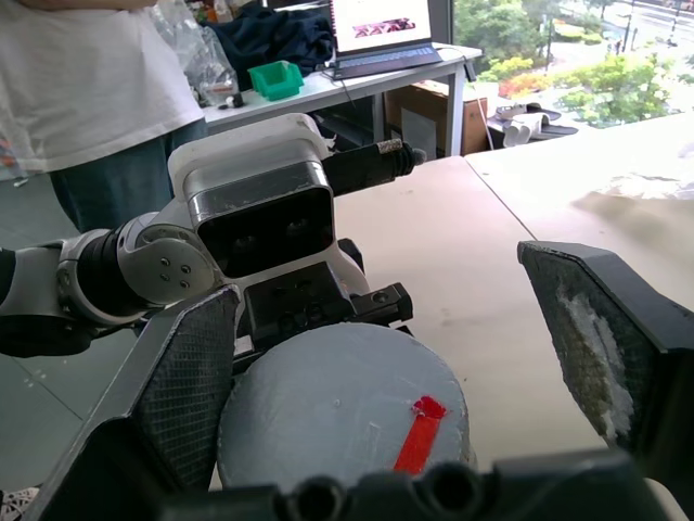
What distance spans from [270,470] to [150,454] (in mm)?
23

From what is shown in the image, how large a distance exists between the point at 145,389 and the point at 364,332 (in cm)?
4.9

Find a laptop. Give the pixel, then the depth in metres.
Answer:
(380, 26), 1.410 metres

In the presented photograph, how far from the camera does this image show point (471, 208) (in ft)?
1.677

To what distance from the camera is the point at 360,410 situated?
0.081 meters

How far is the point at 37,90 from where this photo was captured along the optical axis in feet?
2.662

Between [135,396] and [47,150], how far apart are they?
98.6cm

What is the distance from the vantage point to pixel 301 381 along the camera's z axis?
8.7cm

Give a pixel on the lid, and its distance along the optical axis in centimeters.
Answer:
(342, 417), 8.1 centimeters

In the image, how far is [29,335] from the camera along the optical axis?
0.847 feet

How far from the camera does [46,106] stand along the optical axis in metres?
0.820

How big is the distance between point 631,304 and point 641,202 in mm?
490

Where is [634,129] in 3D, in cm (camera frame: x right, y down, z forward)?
(41.9, -18.8, 59.8)

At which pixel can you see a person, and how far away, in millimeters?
[99, 76], 839 millimeters

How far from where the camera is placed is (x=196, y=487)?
71mm

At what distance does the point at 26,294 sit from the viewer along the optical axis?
251 millimetres

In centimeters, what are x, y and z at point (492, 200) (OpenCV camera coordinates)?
(18.4, -7.4, 51.7)

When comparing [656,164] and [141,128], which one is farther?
[141,128]

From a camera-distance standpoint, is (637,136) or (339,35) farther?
(339,35)

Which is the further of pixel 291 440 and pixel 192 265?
pixel 192 265
